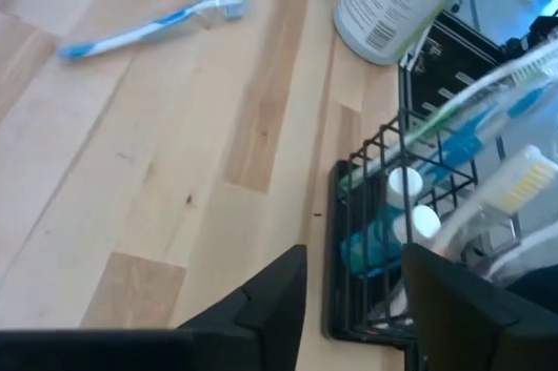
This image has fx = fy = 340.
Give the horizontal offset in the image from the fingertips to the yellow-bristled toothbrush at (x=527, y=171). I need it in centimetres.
6.6 cm to the right
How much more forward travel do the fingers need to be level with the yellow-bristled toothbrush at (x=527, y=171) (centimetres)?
2.7 cm
